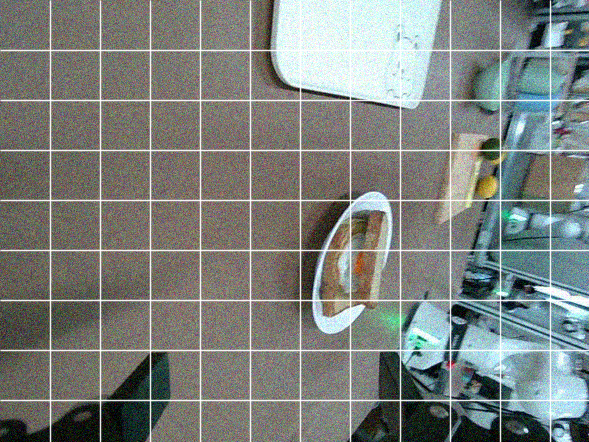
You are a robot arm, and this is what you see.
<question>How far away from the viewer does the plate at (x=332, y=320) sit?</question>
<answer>52.3 cm</answer>
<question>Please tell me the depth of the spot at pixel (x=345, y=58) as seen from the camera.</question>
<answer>41.8 cm</answer>
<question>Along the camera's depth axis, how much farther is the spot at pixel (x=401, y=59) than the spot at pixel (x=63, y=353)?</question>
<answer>28.2 cm</answer>
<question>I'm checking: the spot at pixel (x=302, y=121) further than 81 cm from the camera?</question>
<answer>no</answer>
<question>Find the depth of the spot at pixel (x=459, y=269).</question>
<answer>149.4 cm</answer>
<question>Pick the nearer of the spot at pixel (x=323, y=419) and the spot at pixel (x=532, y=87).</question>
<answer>the spot at pixel (x=323, y=419)</answer>
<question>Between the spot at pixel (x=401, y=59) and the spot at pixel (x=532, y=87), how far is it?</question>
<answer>82.1 cm</answer>
